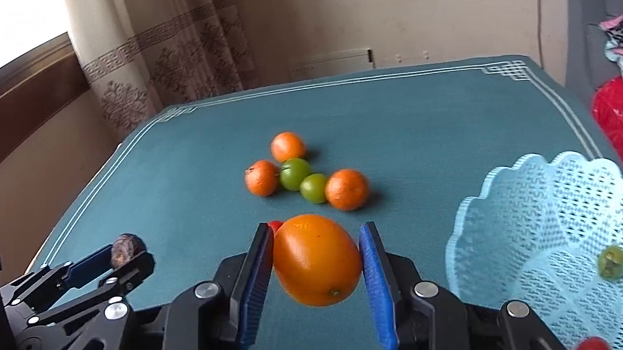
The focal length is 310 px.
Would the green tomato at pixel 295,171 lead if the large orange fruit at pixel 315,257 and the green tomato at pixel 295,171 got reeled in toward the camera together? no
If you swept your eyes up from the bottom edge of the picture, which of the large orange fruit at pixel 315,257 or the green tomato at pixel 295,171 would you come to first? the large orange fruit
